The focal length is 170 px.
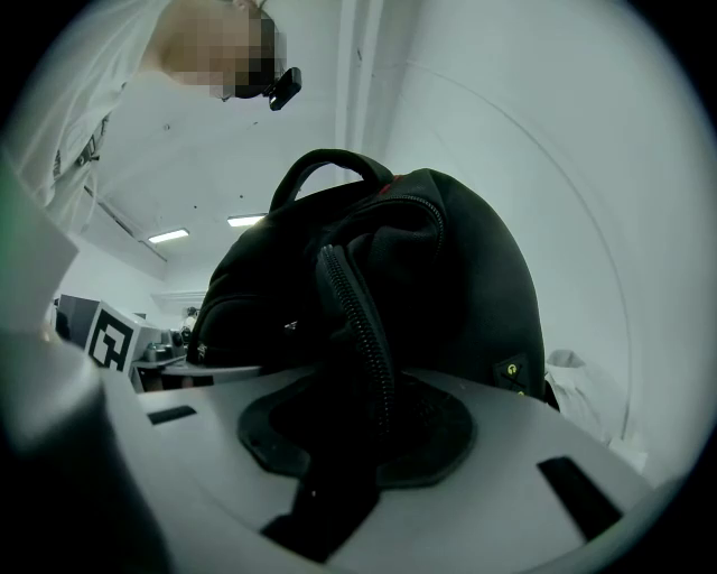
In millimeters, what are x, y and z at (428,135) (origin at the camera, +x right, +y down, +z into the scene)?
(391, -843, 729)

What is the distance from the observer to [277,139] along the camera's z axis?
1.612 meters

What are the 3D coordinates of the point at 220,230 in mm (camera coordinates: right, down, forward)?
(-2922, -1141, 2885)

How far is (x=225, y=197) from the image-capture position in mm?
2269

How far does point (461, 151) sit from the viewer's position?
54.0 centimetres

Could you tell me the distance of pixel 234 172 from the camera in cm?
189.6

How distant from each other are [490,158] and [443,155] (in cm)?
31.9

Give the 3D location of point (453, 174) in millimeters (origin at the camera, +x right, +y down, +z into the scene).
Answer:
(424, -497, 625)

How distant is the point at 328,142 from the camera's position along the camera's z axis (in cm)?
178.2

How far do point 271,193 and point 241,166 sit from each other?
0.662 metres

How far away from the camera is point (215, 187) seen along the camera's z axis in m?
2.029

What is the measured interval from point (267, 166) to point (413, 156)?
213.7 centimetres

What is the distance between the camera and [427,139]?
754 millimetres

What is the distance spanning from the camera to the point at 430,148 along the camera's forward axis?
2.448 ft

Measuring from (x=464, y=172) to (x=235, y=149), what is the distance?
265.7cm

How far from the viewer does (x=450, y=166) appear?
629 millimetres
